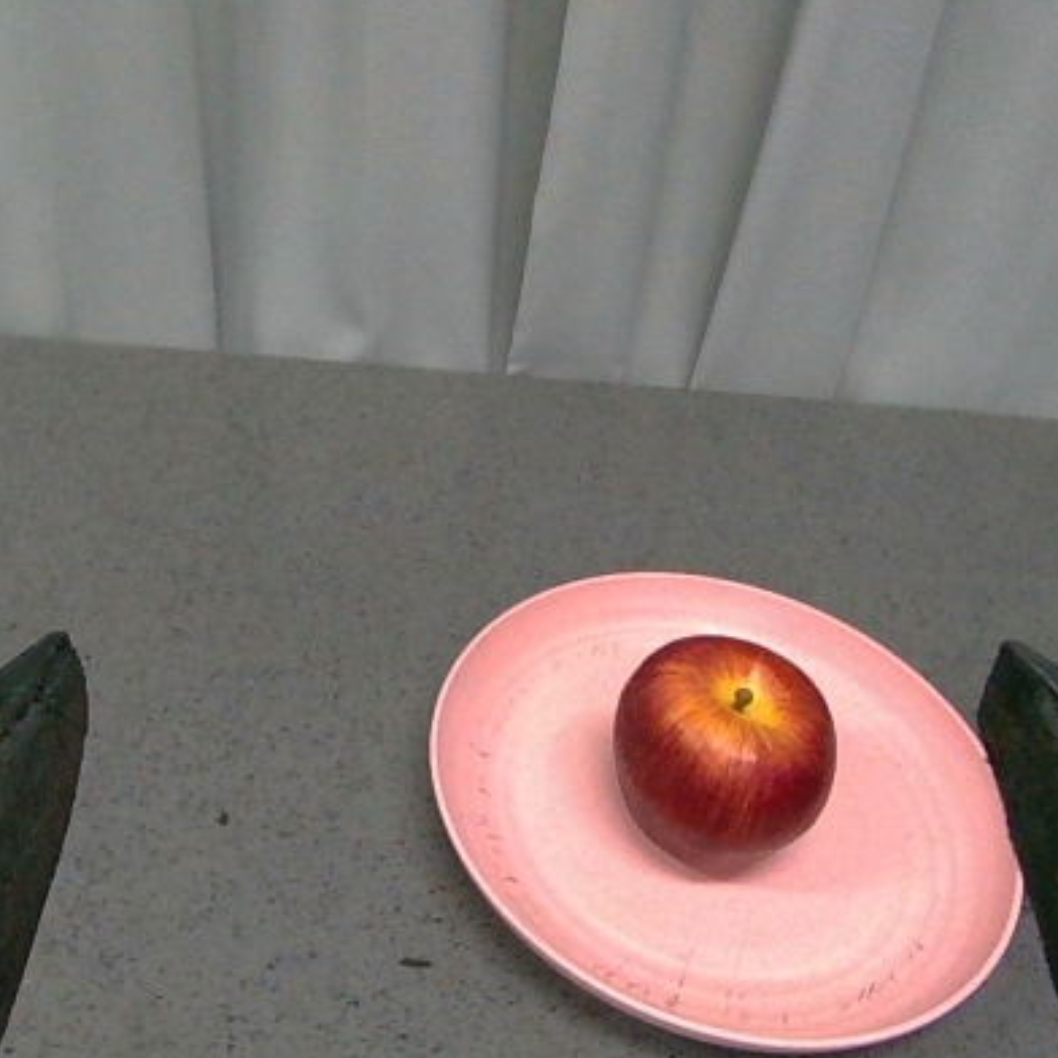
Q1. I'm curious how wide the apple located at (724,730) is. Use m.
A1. Something like 0.079m.

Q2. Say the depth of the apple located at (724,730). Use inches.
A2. 14.7in from the camera.

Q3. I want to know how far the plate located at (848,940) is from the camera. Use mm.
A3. I'd say 384mm.

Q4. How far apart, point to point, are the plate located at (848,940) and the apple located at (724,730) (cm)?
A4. 9.3cm or so.

